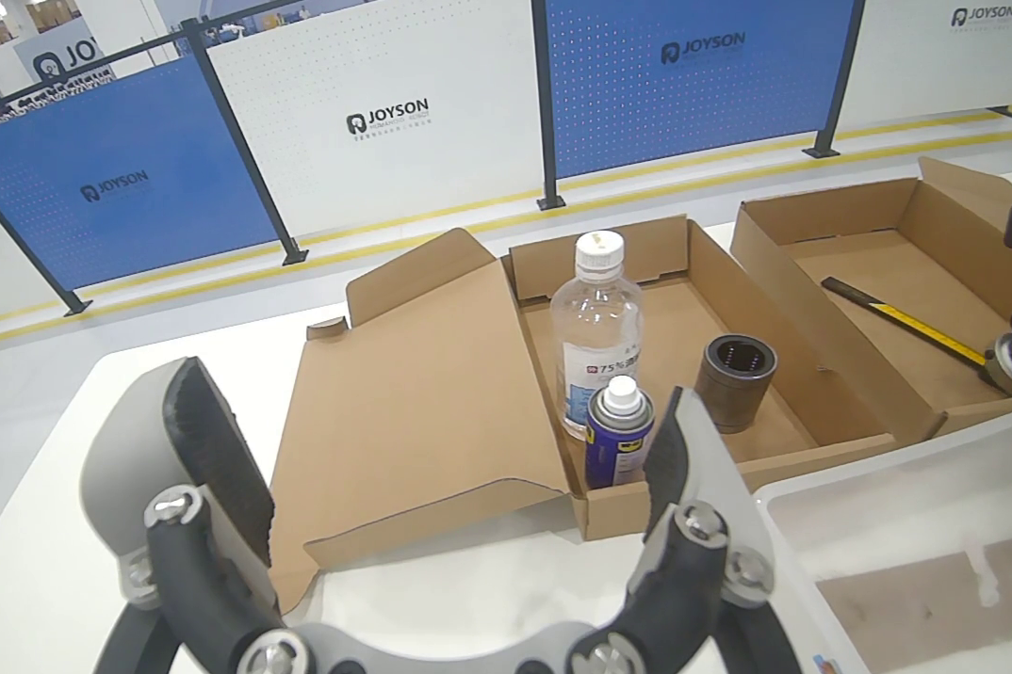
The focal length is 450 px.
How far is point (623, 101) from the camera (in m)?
2.132
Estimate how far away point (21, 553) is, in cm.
43.2
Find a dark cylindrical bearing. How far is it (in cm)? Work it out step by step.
Location: (737, 378)
Edge pixels: (699, 369), (763, 395)
Apparent span = √((763 − 699)² + (395 − 369)²) = 69 px
Physical span ≈ 5.0 cm
Depth = focal length × physical span ÷ apparent span = 450 × 5.0 ÷ 69 = 32.6 cm
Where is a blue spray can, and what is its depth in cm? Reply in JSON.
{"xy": [618, 436], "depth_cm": 29.8}
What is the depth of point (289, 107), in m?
2.096
